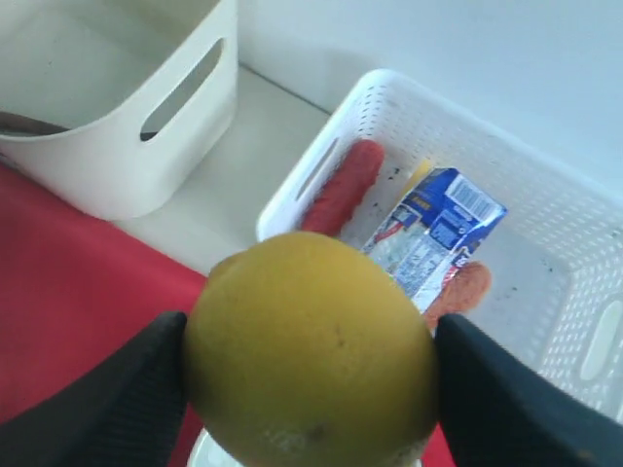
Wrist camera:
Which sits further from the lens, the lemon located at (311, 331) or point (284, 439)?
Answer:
The lemon located at (311, 331).
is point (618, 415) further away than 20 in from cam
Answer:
No.
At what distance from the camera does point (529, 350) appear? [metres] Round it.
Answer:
0.34 m.
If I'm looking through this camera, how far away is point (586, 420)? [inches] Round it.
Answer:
3 in.
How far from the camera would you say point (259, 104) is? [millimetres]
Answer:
402 mm.
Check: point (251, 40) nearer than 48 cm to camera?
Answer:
Yes.
